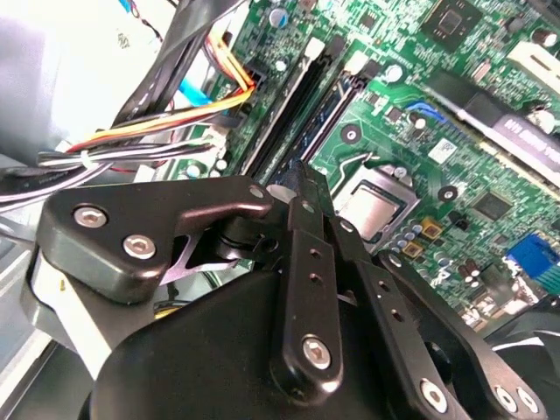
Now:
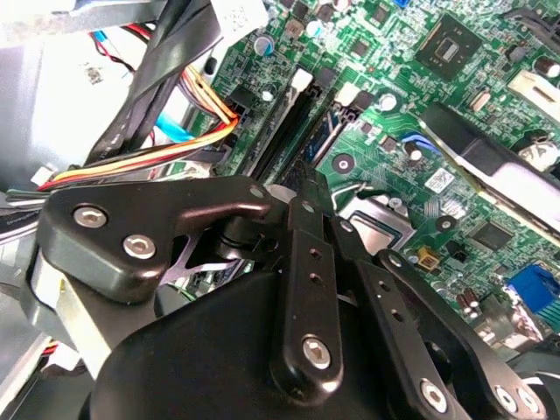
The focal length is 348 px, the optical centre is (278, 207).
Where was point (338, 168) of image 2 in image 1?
[346, 139]
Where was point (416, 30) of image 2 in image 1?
[421, 3]
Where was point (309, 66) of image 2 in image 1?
[320, 37]
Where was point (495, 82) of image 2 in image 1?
[495, 53]
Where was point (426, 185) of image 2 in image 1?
[429, 155]
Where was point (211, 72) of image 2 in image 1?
[227, 44]
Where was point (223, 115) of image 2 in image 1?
[242, 80]
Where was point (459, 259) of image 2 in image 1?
[461, 228]
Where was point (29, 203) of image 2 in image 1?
[60, 163]
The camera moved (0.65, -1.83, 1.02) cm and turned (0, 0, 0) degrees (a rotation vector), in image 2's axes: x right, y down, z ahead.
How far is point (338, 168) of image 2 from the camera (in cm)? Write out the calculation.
Same point in image 1: (346, 139)
Lens distortion: small
With the camera's turn undone = (346, 139) rotated by (0, 0, 0) degrees = (346, 139)
Disparity in y = 139 − 168 = -29 px
Pixels from centre = 139 − 207 = -68 px
Depth = (focal length × move down − pixels from centre × move ahead) / disparity = (348 × (-1.83) − (-68) × 1.02) / (-29) = (-636.84 − (-69.36)) / (-29) = -567.48 / (-29) = 19.6 cm
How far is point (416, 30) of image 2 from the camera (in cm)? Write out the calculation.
Same point in image 1: (421, 3)
Lens distortion: small
With the camera's turn undone = (421, 3) rotated by (0, 0, 0) degrees = (421, 3)
Disparity in y = 3 − 30 = -27 px
Pixels from centre = 3 − 207 = -204 px
Depth = (focal length × move down − pixels from centre × move ahead) / disparity = (348 × (-1.83) − (-204) × 1.02) / (-27) = (-636.84 − (-208.08)) / (-27) = -428.76 / (-27) = 15.9 cm
